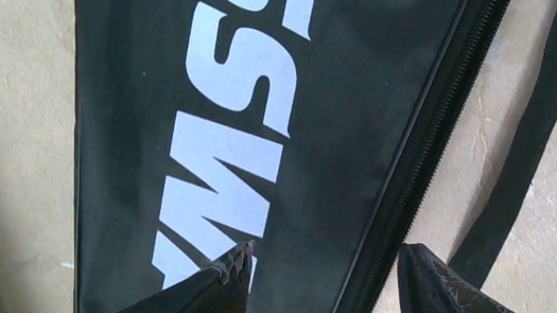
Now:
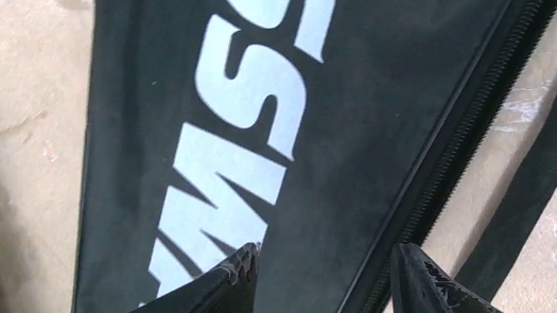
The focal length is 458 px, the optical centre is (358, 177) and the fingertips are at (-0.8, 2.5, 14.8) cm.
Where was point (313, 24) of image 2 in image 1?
[298, 4]
